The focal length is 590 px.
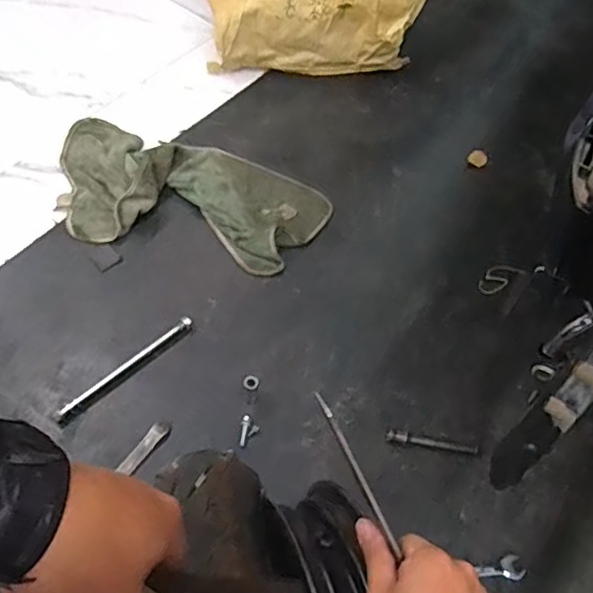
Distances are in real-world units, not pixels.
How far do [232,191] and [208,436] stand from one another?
1.425ft

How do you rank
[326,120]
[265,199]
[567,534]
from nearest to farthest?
[567,534] < [265,199] < [326,120]

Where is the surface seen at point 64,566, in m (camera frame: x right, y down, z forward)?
(-0.102, 0.118, 0.260)

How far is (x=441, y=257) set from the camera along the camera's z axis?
3.367 feet

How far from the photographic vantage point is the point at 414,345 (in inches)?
36.57

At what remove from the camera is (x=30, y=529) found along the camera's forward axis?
0.803 ft

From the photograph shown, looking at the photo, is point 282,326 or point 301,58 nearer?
point 282,326

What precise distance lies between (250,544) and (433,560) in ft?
0.462

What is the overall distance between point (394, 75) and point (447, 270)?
49.7 cm

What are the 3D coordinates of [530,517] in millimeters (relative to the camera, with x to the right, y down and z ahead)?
(318, 300, 805)

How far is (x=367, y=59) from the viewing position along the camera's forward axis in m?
1.217

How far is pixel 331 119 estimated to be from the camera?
1171mm

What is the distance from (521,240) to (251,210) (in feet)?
1.560

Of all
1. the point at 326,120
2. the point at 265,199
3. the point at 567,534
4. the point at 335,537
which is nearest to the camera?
the point at 335,537

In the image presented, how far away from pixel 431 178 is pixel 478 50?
391 millimetres

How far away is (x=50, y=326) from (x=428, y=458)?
0.584 m

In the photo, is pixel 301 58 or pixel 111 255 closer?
pixel 111 255

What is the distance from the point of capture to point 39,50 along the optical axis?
3.968 feet

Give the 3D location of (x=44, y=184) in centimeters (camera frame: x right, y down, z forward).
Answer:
(-44.2, -19.7, 104.3)

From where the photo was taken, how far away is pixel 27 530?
24.4cm

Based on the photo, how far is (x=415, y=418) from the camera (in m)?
0.864

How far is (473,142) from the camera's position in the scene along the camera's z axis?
1.173m

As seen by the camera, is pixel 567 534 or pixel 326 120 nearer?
pixel 567 534
